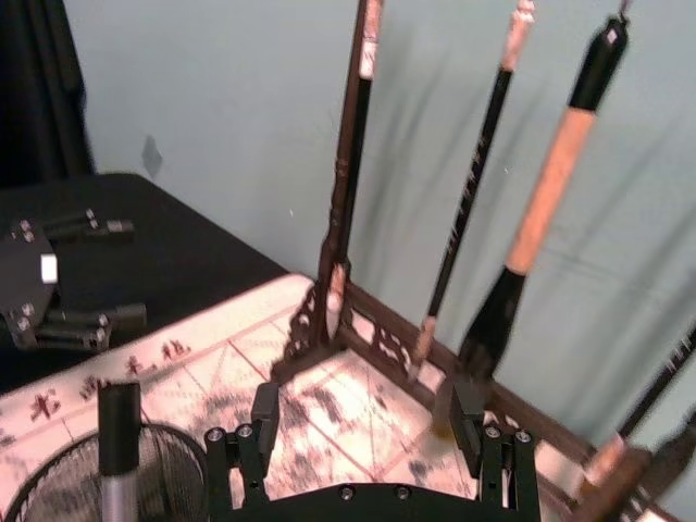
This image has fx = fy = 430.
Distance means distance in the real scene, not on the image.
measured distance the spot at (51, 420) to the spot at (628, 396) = 44.8 cm.
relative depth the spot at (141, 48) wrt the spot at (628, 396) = 28.7 cm.
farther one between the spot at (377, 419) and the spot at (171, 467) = The spot at (377, 419).
